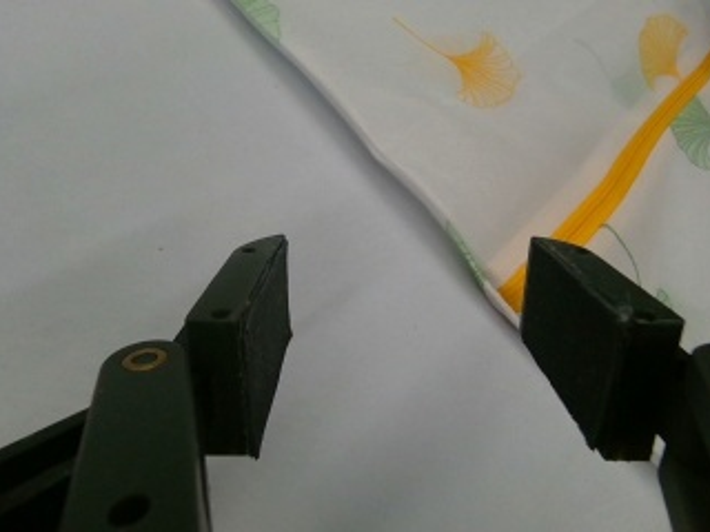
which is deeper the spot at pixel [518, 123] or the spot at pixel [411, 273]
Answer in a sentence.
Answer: Of the spot at pixel [518, 123] and the spot at pixel [411, 273], the one sitting further away is the spot at pixel [518, 123].
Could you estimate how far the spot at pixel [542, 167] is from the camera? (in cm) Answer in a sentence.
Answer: Seen from the camera, the spot at pixel [542, 167] lies at a depth of 20.5 centimeters.
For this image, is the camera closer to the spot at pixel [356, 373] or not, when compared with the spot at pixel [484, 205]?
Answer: Yes
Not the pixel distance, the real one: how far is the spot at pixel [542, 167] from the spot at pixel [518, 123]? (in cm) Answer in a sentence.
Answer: The segment joining the spot at pixel [542, 167] and the spot at pixel [518, 123] has a length of 2.3 centimeters.
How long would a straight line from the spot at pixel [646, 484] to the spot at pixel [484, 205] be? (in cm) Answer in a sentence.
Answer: The straight-line distance between the spot at pixel [646, 484] and the spot at pixel [484, 205] is 11.9 centimeters.
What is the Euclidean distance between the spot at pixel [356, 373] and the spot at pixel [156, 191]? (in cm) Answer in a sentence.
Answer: The vector from the spot at pixel [356, 373] to the spot at pixel [156, 191] has a length of 8.6 centimeters.
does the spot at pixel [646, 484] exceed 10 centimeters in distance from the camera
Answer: Yes
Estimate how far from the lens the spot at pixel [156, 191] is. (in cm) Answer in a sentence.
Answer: The spot at pixel [156, 191] is at a depth of 15.3 centimeters.
